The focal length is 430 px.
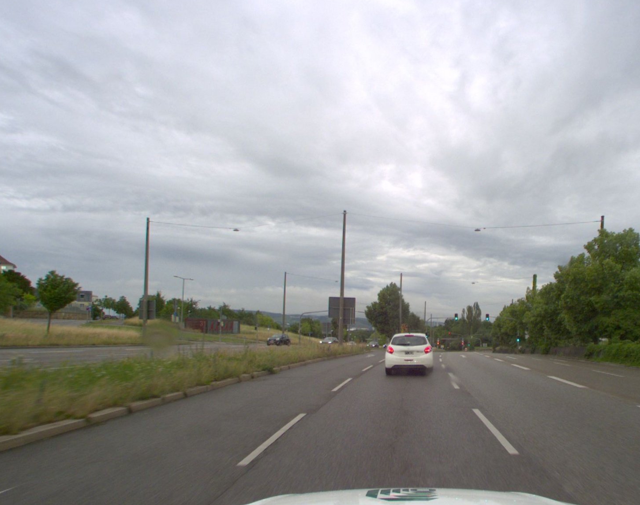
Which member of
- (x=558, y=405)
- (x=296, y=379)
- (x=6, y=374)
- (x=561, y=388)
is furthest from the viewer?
(x=296, y=379)

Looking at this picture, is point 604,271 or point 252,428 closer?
point 252,428

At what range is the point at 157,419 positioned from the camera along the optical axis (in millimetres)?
7559

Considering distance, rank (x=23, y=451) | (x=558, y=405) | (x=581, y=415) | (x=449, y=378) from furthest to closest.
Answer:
1. (x=449, y=378)
2. (x=558, y=405)
3. (x=581, y=415)
4. (x=23, y=451)

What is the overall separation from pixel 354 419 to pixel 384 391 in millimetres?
3458

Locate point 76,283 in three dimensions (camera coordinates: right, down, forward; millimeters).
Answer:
(-22517, 3267, 45466)

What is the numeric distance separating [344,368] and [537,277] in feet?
173

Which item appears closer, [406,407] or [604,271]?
[406,407]

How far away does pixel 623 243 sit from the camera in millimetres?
27960

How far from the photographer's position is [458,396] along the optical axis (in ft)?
28.7

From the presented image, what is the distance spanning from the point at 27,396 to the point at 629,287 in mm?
30040

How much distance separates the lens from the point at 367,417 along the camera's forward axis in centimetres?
689

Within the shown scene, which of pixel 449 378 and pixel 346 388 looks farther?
pixel 449 378

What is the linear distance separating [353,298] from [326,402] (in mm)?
28720

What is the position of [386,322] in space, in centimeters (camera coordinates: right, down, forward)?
(1012, 1023, 6240)

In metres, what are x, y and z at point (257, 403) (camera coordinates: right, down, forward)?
(-1.26, 3.07, 8.78)

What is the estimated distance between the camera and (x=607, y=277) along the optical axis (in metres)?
26.9

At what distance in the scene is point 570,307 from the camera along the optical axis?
98.5ft

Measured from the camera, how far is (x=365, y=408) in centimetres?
764

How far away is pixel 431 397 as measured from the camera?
875 cm

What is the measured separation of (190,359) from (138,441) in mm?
7048

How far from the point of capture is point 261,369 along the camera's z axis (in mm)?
15355

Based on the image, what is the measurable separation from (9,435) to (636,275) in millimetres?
30282
